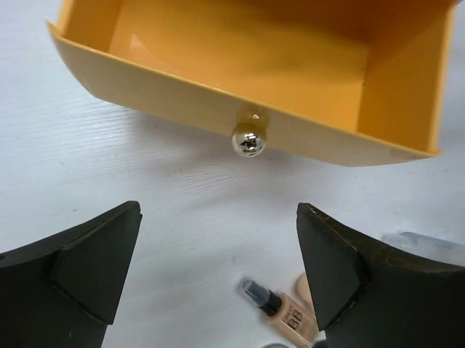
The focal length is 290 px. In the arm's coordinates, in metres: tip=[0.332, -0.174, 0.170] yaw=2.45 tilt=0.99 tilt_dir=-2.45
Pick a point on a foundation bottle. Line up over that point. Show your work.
Foundation bottle: pixel (293, 320)
Where the gripper would land: (182, 204)
Offset right in the image ~ 0.112 m
Offset up in the image ~ -0.121 m
Image right, in the arm's axes = (cos(yaw), sin(yaw)) = (cos(2.45), sin(2.45)) = (-0.770, 0.638)
Image up, in the arm's axes = (-sin(yaw), cos(yaw)) = (-0.638, -0.770)
Move = offset right * image right + offset up * image up = 0.112 * (-0.770, 0.638) + (-0.121) * (-0.638, -0.770) = (-0.009, 0.165) m
Goal = tip + move = (0.332, -0.174) + (-0.009, 0.165) = (0.323, -0.009) m
Distance to move = sqrt((-0.009)**2 + 0.165**2) = 0.165 m
Lined up before the move (within 0.02 m)? 0.165 >= 0.02, so no
